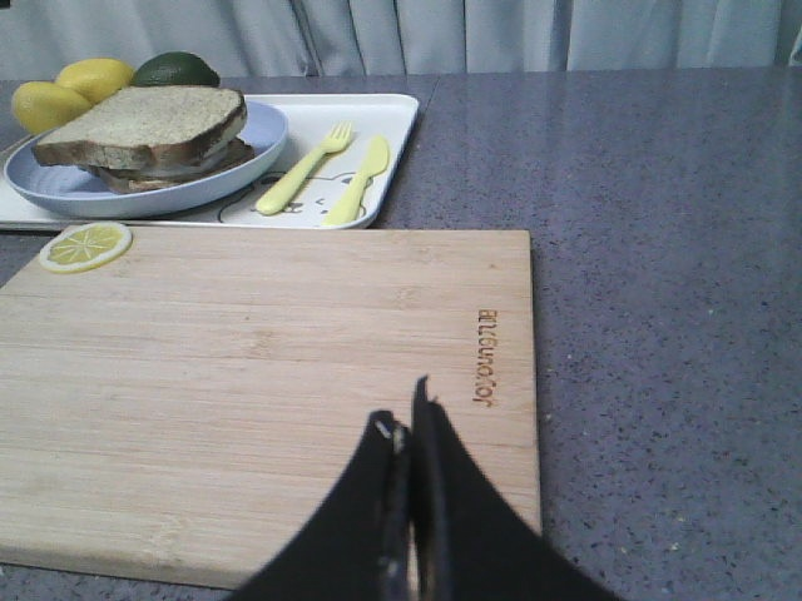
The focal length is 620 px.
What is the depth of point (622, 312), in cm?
35.2
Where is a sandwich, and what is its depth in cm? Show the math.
Location: (159, 137)
Edge pixels: (33, 156), (245, 120)
Size in the image = sqrt((245 - 33)**2 + (156 - 120)**2) = 215 px
True size ~ 16.3 cm
Depth = focal length * true size / size in the image = 620 * 16.3 / 215 = 47.0 cm
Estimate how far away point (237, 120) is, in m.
0.478
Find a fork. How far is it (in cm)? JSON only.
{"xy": [282, 190], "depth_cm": 48.4}
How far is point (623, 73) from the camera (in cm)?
67.2
